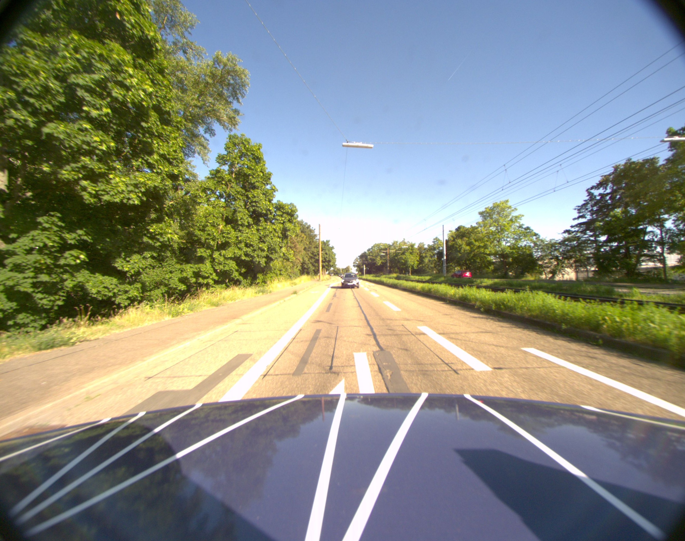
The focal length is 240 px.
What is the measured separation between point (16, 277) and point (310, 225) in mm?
47852

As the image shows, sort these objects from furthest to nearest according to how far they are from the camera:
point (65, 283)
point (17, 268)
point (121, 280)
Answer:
point (121, 280) → point (65, 283) → point (17, 268)

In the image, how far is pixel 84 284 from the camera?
8.19 m

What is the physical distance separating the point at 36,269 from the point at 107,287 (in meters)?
3.05

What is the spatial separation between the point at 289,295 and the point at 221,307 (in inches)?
247

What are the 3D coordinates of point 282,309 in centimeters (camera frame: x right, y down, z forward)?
(-300, 176, 1178)

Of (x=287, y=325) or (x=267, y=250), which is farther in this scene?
(x=267, y=250)

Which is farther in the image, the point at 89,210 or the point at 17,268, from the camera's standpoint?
the point at 89,210

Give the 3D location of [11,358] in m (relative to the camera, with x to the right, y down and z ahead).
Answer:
(-6.67, 1.71, 4.83)

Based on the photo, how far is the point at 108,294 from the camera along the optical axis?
9258mm

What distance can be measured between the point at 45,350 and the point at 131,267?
5143 mm

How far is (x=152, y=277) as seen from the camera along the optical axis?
19510mm

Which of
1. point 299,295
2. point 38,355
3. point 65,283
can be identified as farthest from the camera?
point 299,295

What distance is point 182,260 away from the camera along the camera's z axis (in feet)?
72.2

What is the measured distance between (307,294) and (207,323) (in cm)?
1087

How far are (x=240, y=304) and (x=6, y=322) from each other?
7.57m

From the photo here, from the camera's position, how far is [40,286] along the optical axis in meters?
6.66

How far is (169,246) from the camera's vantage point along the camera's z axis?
410 inches

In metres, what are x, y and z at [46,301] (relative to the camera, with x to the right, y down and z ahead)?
(-8.65, 0.82, 7.00)

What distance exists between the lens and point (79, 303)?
1507 cm

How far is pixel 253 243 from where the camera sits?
17165 mm

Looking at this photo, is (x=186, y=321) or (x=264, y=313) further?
(x=264, y=313)

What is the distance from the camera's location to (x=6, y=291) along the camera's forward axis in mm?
6057
